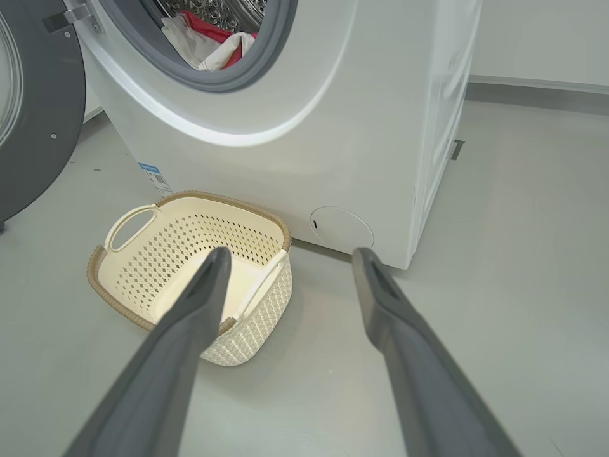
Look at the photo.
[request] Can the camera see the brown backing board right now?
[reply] no
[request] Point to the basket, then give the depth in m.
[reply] (229, 197), 0.541 metres
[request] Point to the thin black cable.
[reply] not visible
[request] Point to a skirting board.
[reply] (571, 87)
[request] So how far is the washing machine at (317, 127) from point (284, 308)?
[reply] 0.271 metres
